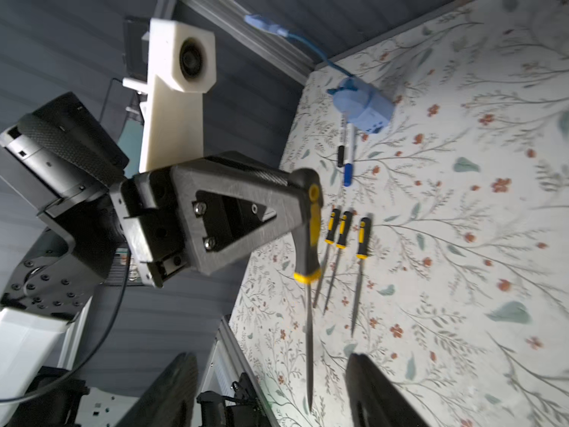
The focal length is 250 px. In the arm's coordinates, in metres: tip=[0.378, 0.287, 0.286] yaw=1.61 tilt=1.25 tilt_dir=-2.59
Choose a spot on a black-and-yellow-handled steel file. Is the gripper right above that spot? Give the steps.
Black-and-yellow-handled steel file: at (364, 231)
Spot straight below the gripper: (524, 374)
Offset right in the picture ≈ -0.126 m
Offset up in the picture ≈ 0.183 m
Picture right, in the arm's axes = (cos(yaw), sin(yaw)) = (cos(1.61), sin(1.61)) = (-0.039, 0.999)
Picture up, in the arm's axes = (-sin(yaw), cos(yaw)) = (-0.999, -0.039)
Move = offset right × picture right + offset up × picture up = -0.126 × (-0.039, 0.999) + 0.183 × (-0.999, -0.039) = (-0.178, -0.133) m
Goal = tip + move = (0.378, 0.287) + (-0.178, -0.133) = (0.200, 0.154) m
Length of the move = √((-0.178)² + (-0.133)²) = 0.222 m
Lined up (within 0.02 m)? 0.222 ≥ 0.02, so no
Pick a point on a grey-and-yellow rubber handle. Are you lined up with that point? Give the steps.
Grey-and-yellow rubber handle: at (303, 178)
Spot straight below the gripper: (524, 374)
Offset right in the picture ≈ 0.003 m
Offset up in the picture ≈ 0.089 m
Picture right, in the arm's axes = (cos(yaw), sin(yaw)) = (cos(1.61), sin(1.61)) = (-0.039, 0.999)
Picture up, in the arm's axes = (-sin(yaw), cos(yaw)) = (-0.999, -0.039)
Move = offset right × picture right + offset up × picture up = 0.003 × (-0.039, 0.999) + 0.089 × (-0.999, -0.039) = (-0.089, 0.000) m
Goal = tip + move = (0.378, 0.287) + (-0.089, 0.000) = (0.289, 0.287) m
Length of the move = √((-0.089)² + 0.000²) = 0.089 m
Lined up (within 0.02 m)? 0.089 ≥ 0.02, so no
